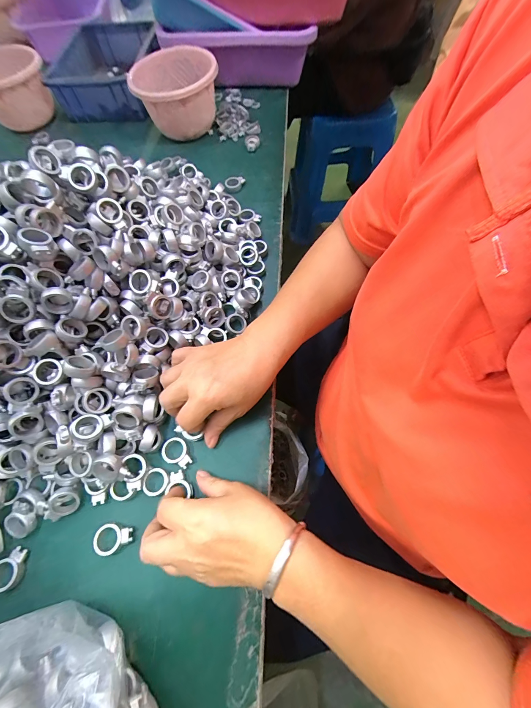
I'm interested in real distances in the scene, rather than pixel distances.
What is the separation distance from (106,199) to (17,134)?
518 mm

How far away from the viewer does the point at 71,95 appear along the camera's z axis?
54.4 centimetres

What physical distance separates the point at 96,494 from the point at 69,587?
0.08m

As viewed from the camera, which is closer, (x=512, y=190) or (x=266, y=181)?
(x=512, y=190)

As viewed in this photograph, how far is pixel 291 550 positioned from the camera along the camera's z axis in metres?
0.21

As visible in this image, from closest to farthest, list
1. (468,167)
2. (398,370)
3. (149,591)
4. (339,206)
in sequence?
(468,167) < (398,370) < (149,591) < (339,206)

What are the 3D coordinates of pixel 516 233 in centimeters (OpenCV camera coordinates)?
(11.0, -5.3, 12.9)

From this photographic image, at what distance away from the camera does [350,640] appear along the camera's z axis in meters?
0.19

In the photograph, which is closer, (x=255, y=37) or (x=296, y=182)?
(x=255, y=37)

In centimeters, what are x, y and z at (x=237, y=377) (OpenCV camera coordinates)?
(-2.5, 2.2, 26.8)

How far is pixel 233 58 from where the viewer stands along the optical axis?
48.6 centimetres

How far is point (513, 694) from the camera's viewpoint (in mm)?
160

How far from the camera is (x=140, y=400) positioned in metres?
0.29

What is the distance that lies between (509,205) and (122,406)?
1.033 feet

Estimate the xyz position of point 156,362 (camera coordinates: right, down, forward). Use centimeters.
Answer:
(-11.4, 0.9, 30.8)

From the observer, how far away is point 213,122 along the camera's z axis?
50.7cm

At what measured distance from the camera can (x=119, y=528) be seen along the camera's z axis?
10.96 inches

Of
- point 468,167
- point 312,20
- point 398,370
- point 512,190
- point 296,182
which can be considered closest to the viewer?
point 512,190

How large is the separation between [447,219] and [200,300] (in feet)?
0.82

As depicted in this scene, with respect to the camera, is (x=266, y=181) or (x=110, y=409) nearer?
(x=110, y=409)

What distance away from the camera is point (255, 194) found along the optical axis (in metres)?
0.46

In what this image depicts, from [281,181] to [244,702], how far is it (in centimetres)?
60.1

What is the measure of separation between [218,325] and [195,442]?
137 millimetres
